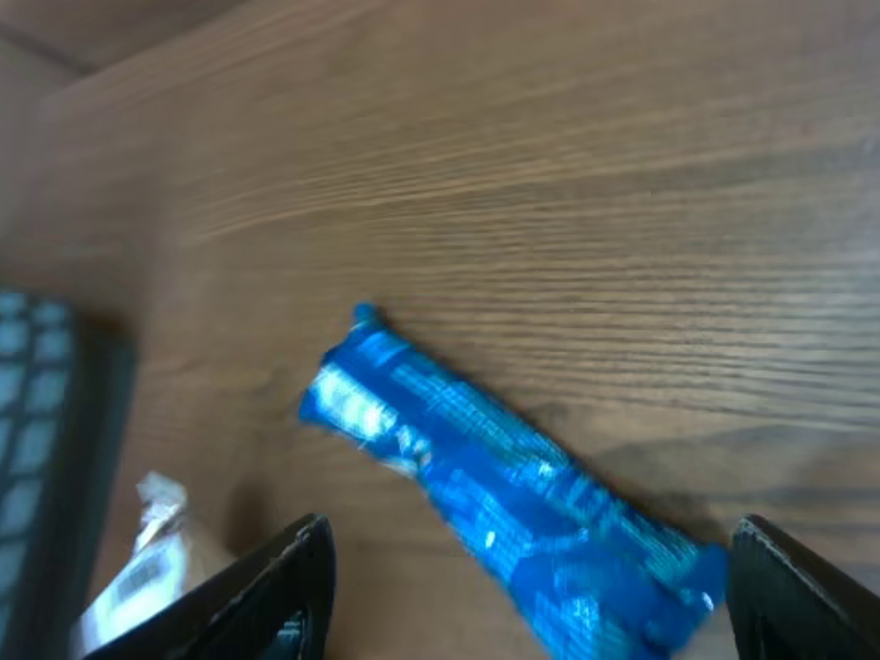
Should you shift left or right to be lined up with the blue packet at pixel (609, 578)?
right
For the blue packet at pixel (609, 578), give the up-or-down offset from the gripper's boresight in the wrist image. Give it in mm. Use signs: + is up.
-77
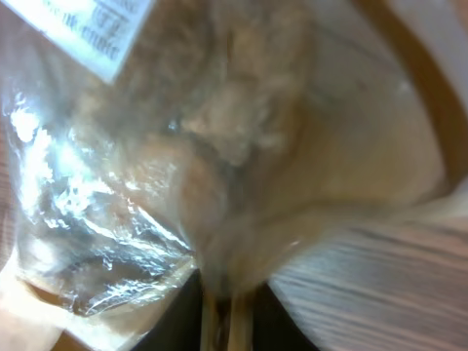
Should you shift left or right to be lined up with the white label at pixel (92, 27)?
left
For the white label at pixel (92, 27), give the up-or-down offset from the gripper's boresight in the wrist image. Give it in mm. Positive means up.
72
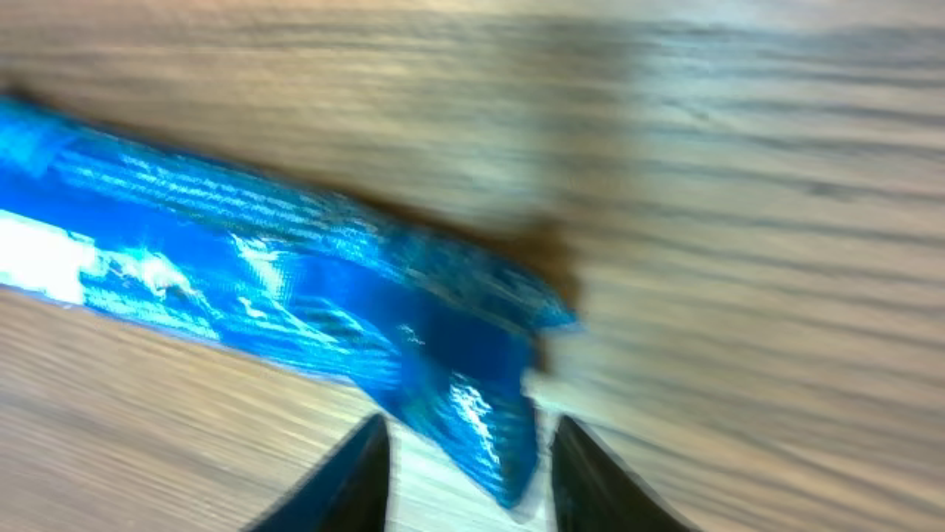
Should you shift left or right to be lined up with the blue packet at pixel (251, 265)?
left
For the blue packet at pixel (251, 265), give the up-or-down offset from the gripper's boresight in the wrist image. Give it in mm. Count up as positive.
24
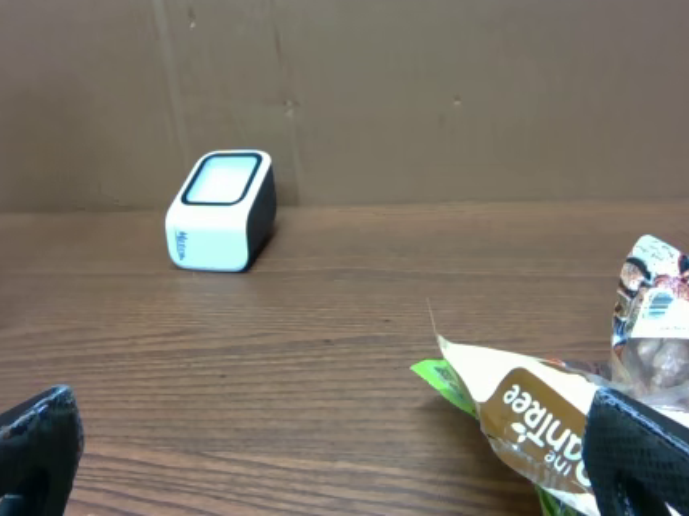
Should you shift left or right to be lined up with the white label at pixel (675, 317)?
right
